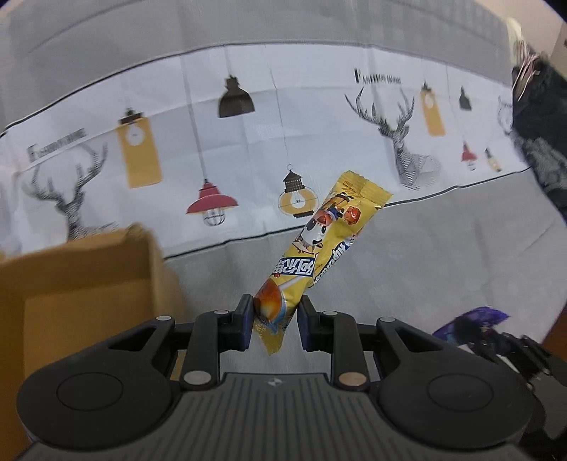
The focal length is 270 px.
Q: Roughly how much farther back than the long yellow snack packet at x=321, y=245 is the purple packet at x=485, y=316 (m)? Use a full sentence.
A: The distance from the camera to the purple packet at x=485, y=316 minus the distance to the long yellow snack packet at x=321, y=245 comes out to 0.042 m.
Q: Roughly how much farther back than the spot at x=487, y=321 is the brown cardboard box at x=82, y=284 (m)? Use a full sentence.
A: The distance from the camera to the brown cardboard box at x=82, y=284 minus the distance to the spot at x=487, y=321 comes out to 0.093 m.
Q: distance from camera to the spot at x=140, y=178 (m)? Use a full sentence.
A: The spot at x=140, y=178 has a depth from the camera of 0.369 m.
Q: Depth-wise, the spot at x=339, y=214 or the spot at x=288, y=112: which comes first? Use a full sentence.
A: Looking at the spot at x=339, y=214 and the spot at x=288, y=112, what sits nearer the lens is the spot at x=339, y=214.
Q: Tell me if the spot at x=247, y=81 is beyond 0.2 m from the camera. (Y/N)
A: Y
Q: Need depth of the spot at x=197, y=219 from the camera. Answer in m. Use a full sentence.
A: The spot at x=197, y=219 is at a depth of 0.379 m.
